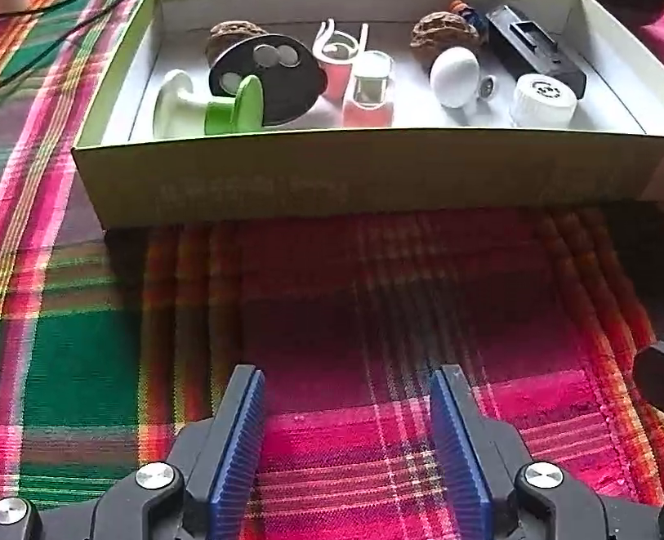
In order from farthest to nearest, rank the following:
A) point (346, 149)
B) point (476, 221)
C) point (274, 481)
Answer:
1. point (476, 221)
2. point (346, 149)
3. point (274, 481)

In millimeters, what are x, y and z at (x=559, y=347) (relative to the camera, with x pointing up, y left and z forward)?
(-24, -67, 138)

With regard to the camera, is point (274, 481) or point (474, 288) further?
point (474, 288)

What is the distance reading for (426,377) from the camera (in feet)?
0.437

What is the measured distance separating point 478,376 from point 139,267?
0.107 meters

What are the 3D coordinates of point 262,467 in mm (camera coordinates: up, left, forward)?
(-49, 17, 117)

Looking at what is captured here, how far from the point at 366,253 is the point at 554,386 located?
70 mm

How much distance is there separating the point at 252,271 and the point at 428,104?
4.34 inches

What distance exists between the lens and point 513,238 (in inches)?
6.41

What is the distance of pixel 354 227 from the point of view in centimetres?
16.2

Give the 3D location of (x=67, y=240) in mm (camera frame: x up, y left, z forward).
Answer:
(9, 92, 157)

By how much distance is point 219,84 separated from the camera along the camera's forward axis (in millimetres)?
182

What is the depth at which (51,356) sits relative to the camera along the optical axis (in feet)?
0.433

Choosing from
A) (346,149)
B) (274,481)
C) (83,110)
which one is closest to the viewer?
(274,481)

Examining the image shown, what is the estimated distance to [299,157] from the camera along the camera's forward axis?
0.466ft

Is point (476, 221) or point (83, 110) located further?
point (83, 110)

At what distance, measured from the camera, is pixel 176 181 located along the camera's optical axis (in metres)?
0.145

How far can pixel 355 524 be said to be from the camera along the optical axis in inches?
4.30

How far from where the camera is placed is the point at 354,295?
148mm

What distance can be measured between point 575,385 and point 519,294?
0.034 metres

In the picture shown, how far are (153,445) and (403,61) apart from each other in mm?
197

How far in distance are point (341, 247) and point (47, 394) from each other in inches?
3.95
